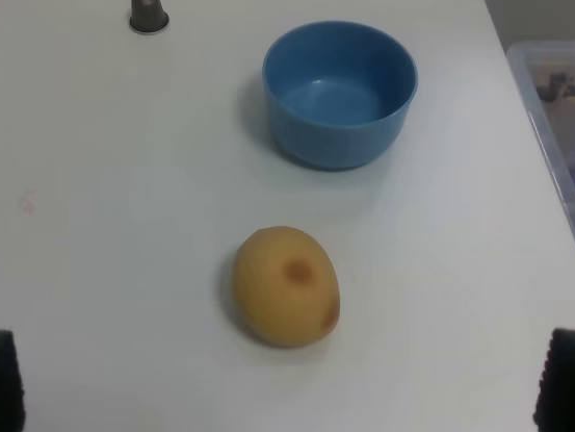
The camera's distance to pixel x=64, y=150 comes out to 0.473 m.
Pixel x=229, y=124 sits 0.495 m from the camera.
distance from pixel x=205, y=245 to pixel x=553, y=281 is roughly 0.230 m
The camera depth at pixel x=553, y=281 is 0.417 m.
The range from the camera to pixel x=205, y=245 is 0.425 m.
Pixel x=346, y=208 sits 0.448 m from the camera.
Taking depth into account, pixel x=545, y=271 and pixel x=64, y=150 are 0.353 m apart.
Pixel x=545, y=271 lies at roughly 0.422 m from the camera.
